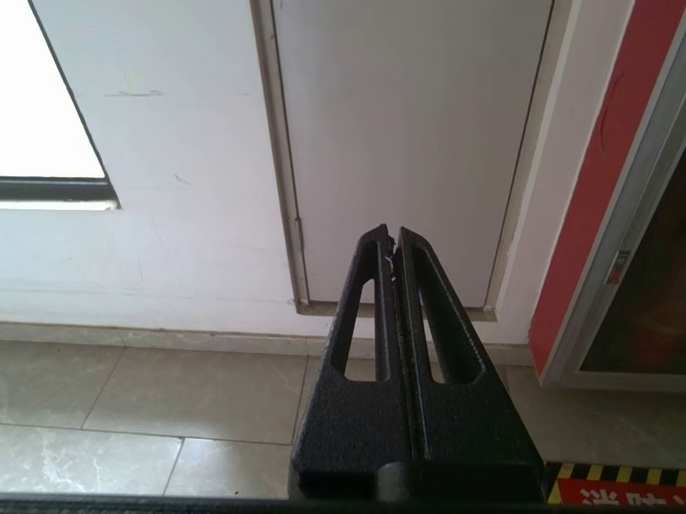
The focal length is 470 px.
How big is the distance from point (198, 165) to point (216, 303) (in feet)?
1.488

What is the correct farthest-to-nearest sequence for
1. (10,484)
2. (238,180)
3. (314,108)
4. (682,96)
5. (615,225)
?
(10,484) > (238,180) > (314,108) > (615,225) > (682,96)

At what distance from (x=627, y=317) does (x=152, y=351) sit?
1.331 m

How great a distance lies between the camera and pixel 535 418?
4.137 ft

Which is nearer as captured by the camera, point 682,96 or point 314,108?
point 682,96

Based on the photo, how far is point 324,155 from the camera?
3.428 feet

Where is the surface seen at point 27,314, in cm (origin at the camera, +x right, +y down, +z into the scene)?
(-99.8, 18.3, 147.9)

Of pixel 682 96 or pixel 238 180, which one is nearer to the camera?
pixel 682 96

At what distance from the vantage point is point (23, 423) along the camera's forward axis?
1319 millimetres

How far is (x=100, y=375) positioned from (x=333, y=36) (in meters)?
1.198

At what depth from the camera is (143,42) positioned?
89.5 centimetres

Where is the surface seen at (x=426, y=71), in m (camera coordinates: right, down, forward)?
(0.164, -0.363, 0.906)

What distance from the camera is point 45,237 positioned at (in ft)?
4.116

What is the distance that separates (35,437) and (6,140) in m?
0.801

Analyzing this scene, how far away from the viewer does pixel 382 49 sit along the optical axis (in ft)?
2.915

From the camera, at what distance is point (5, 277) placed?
137.4 centimetres

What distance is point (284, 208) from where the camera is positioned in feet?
3.704
